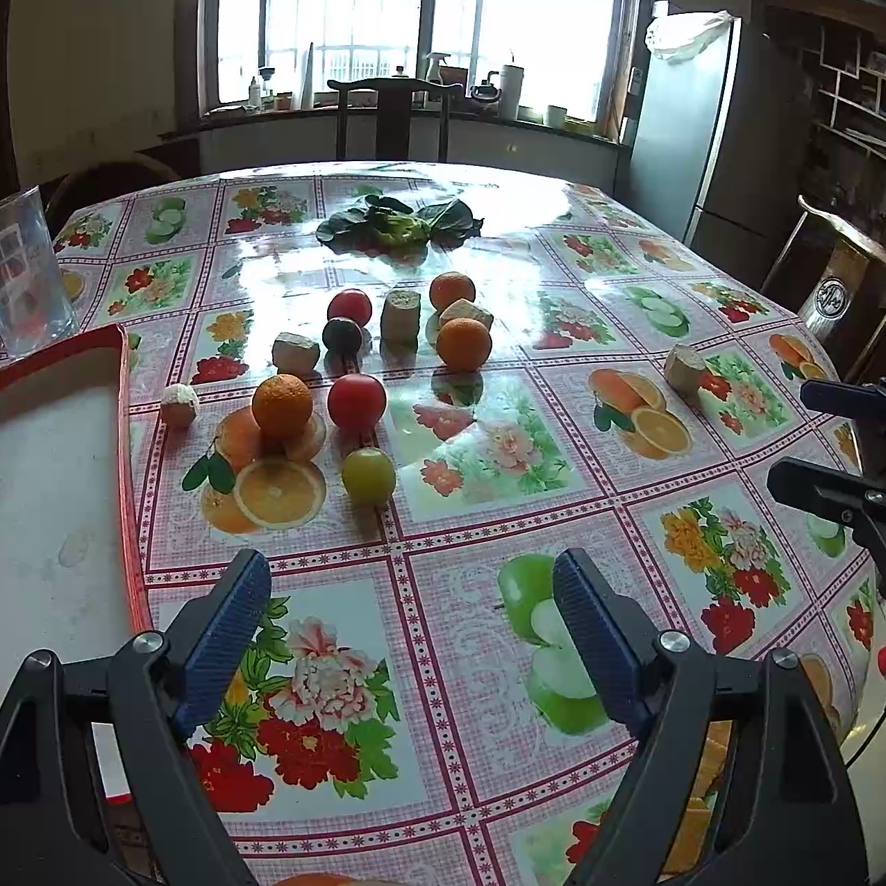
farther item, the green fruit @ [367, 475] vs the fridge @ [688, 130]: The fridge.
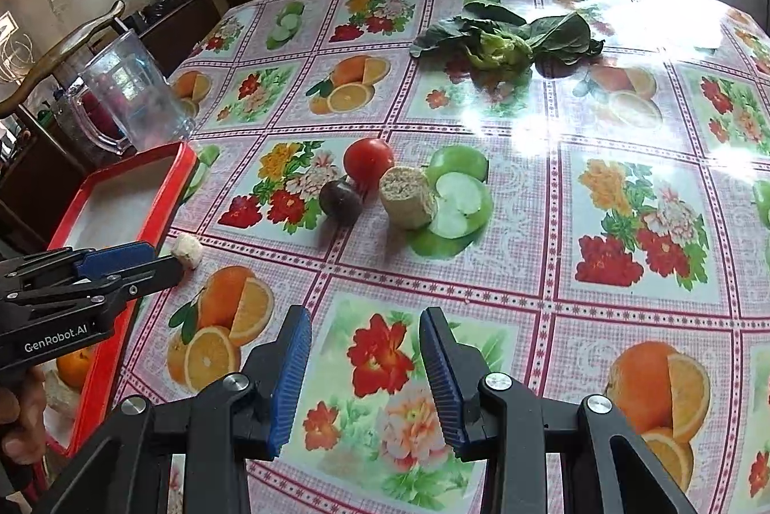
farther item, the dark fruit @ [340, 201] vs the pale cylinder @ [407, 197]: The dark fruit.
